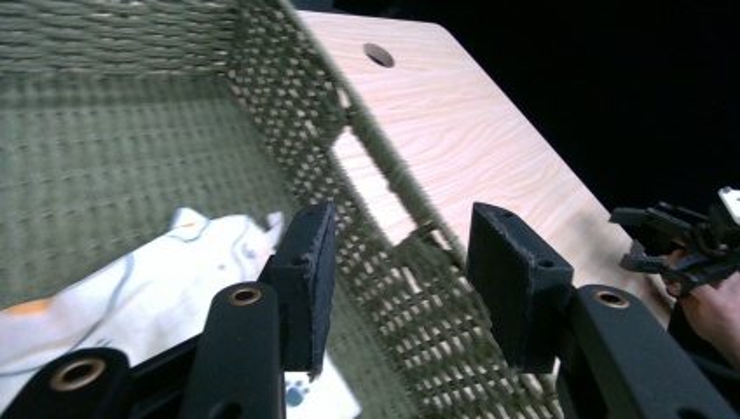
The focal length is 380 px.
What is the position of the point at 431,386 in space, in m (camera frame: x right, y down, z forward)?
(0.041, 0.116, 0.249)

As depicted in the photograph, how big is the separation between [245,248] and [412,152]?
250 mm

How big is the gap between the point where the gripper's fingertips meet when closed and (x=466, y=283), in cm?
10.7

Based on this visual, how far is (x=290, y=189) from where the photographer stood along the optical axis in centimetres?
31.5

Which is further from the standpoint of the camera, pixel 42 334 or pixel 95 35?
pixel 95 35

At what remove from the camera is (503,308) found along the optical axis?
8.4 cm

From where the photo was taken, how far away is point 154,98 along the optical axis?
30.3cm

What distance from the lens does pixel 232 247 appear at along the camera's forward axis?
0.24 metres

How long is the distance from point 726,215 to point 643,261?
10.5 centimetres

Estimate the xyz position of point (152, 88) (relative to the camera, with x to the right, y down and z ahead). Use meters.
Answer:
(-0.178, -0.100, 0.308)

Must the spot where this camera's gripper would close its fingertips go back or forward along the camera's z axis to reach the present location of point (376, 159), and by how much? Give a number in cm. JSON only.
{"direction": "forward", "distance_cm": 11.2}

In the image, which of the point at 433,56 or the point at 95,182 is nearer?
the point at 95,182

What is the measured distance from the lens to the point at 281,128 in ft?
0.99

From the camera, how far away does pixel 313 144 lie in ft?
0.90

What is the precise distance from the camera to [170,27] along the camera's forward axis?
0.29 m

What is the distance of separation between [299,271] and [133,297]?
0.17 metres

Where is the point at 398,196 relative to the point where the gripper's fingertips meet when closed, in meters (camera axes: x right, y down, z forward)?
(0.007, -0.015, 0.106)

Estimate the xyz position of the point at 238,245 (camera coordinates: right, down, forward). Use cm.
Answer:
(-8.6, 2.3, 24.5)

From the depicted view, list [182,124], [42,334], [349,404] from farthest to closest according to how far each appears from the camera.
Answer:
[182,124] → [349,404] → [42,334]

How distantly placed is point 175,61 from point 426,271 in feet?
0.88

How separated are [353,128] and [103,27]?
197 millimetres

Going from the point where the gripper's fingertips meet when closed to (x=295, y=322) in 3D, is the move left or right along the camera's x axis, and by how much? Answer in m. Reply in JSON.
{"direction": "left", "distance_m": 0.025}

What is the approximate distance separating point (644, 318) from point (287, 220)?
0.26m

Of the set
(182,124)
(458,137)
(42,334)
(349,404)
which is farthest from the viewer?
(458,137)

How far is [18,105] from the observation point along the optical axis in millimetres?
249

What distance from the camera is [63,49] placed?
26.5cm

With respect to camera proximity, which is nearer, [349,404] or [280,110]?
[349,404]
